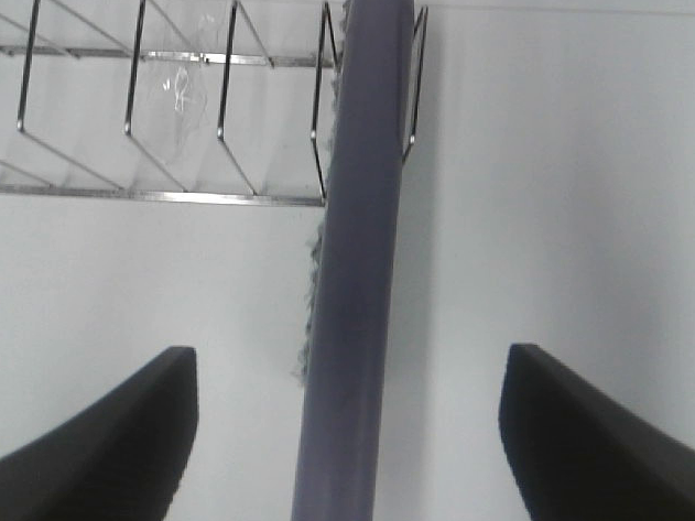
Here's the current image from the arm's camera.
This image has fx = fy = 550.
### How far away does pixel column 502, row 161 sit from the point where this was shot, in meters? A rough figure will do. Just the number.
0.30

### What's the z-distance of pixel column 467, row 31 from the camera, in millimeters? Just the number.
302

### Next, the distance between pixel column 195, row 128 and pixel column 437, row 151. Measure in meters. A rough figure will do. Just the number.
0.13

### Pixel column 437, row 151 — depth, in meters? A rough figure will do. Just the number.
0.30

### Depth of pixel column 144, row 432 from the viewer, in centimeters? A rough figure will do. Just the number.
9

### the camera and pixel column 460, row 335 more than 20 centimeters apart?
yes

